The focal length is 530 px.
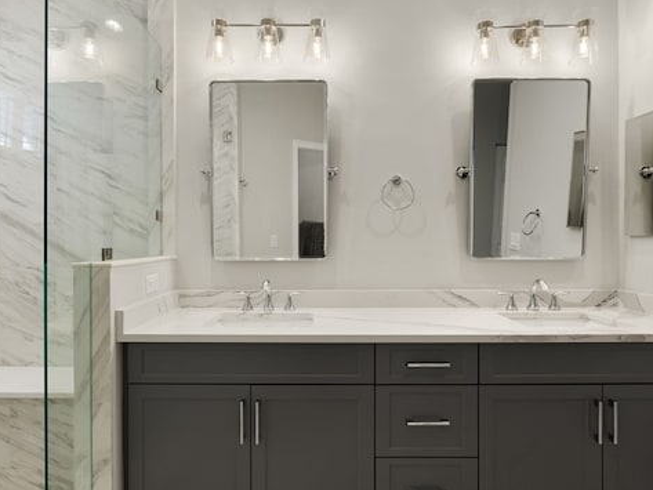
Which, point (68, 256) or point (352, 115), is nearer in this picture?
point (68, 256)

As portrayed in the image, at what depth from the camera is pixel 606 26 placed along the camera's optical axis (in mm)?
2557

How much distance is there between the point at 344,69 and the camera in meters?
2.54

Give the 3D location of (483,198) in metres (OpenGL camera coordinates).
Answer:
(0.74, 0.22, -2.48)

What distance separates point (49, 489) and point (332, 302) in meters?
1.40

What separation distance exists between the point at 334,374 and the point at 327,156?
1076 mm

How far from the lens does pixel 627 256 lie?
8.18ft

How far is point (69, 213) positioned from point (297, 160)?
114 cm

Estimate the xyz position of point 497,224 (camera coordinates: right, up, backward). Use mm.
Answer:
(807, 98, -2492)

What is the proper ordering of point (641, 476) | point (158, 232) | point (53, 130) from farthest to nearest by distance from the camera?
1. point (158, 232)
2. point (641, 476)
3. point (53, 130)

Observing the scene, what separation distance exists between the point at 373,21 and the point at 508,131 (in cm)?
84

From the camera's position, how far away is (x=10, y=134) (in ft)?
8.65

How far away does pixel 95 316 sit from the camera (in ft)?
5.74

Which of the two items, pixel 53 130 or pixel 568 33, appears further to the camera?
pixel 568 33

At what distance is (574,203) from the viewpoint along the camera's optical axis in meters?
2.49

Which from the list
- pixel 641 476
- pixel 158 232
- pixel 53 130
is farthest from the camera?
pixel 158 232

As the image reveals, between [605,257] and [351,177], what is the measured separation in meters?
1.29

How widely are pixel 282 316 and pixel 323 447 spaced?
0.66 m

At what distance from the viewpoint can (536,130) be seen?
8.15ft

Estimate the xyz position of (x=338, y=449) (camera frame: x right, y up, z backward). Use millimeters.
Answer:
(44, -733, -1892)

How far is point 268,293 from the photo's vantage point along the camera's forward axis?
8.04 ft

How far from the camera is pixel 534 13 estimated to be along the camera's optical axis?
2551 millimetres

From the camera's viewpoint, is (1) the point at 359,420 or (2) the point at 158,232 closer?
(1) the point at 359,420
